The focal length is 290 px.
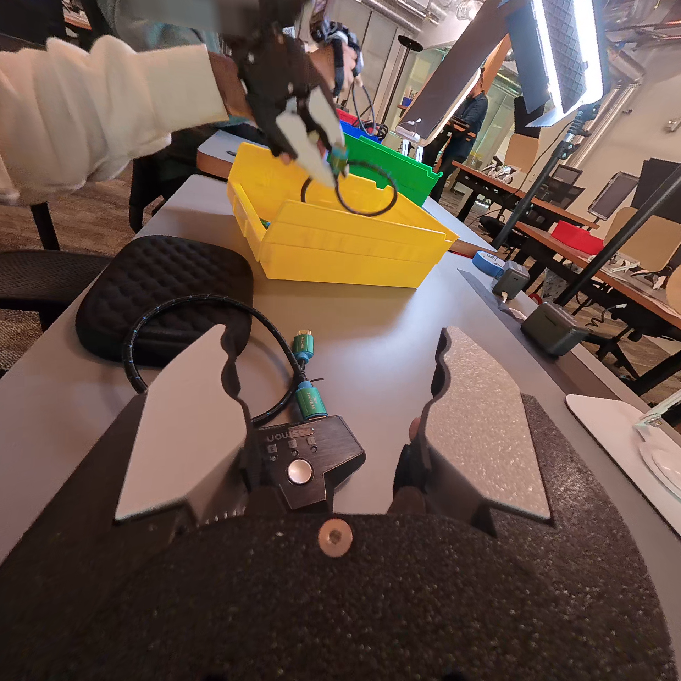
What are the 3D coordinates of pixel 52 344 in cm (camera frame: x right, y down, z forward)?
(-20.3, 0.3, 20.2)

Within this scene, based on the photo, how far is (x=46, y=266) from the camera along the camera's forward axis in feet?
1.003

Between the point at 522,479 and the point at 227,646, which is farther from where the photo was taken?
the point at 522,479

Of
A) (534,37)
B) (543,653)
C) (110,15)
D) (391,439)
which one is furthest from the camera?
(534,37)

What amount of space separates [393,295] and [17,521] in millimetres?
415

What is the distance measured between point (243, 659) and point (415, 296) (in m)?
0.466

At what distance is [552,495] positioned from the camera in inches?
2.40

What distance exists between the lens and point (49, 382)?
0.599 feet

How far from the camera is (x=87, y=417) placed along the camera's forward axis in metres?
0.175

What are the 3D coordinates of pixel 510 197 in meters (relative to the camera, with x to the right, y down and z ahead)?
(1.325, -1.112, 2.225)

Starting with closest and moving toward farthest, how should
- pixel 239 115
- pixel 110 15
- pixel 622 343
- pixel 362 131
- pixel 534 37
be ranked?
pixel 239 115 → pixel 110 15 → pixel 534 37 → pixel 362 131 → pixel 622 343

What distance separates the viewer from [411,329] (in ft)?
1.267

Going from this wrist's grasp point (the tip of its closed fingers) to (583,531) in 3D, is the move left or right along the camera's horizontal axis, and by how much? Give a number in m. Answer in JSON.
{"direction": "right", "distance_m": 0.049}

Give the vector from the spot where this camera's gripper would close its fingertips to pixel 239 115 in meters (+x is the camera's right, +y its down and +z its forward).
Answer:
(-0.116, -0.255, 0.188)

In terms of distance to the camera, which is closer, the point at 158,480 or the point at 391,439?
the point at 158,480

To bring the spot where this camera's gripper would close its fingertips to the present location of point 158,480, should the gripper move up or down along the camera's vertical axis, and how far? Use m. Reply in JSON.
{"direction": "down", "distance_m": 0.039}

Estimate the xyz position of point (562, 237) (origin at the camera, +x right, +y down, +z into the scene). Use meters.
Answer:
(1.488, -0.690, 1.913)

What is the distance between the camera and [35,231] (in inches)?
53.21

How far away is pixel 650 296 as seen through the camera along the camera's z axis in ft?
4.585

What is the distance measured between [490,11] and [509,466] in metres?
1.407

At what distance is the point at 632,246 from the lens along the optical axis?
1.492 m

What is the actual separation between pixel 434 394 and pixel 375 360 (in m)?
0.201

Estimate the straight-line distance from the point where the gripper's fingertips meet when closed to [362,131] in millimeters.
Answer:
1338

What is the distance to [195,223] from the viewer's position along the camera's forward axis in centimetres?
40.1

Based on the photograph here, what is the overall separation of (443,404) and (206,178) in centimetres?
62.9

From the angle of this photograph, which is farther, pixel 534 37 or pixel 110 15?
pixel 534 37

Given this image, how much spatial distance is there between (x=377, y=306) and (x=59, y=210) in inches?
80.70
